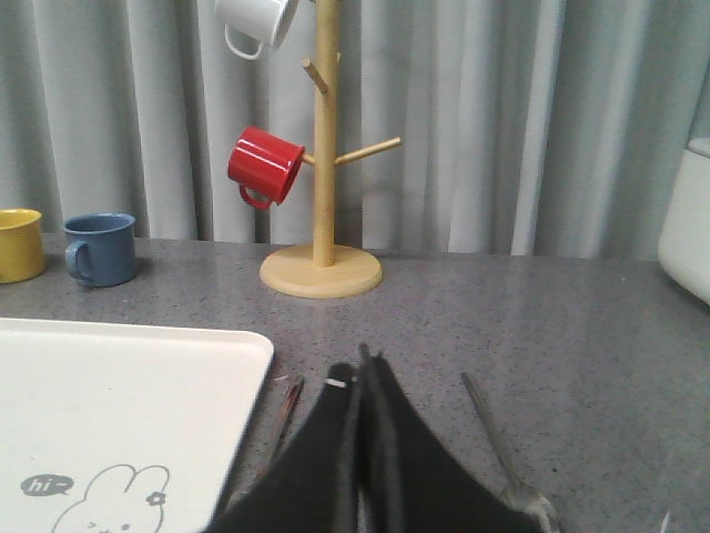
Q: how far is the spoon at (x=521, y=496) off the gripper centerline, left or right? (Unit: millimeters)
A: Right: 101 mm
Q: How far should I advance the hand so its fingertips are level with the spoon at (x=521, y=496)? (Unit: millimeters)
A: ~170 mm
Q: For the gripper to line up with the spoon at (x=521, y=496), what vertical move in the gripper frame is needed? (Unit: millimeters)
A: Down: 191 mm
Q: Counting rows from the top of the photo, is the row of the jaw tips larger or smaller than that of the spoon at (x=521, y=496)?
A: Smaller
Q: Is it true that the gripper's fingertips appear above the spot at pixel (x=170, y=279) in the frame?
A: No
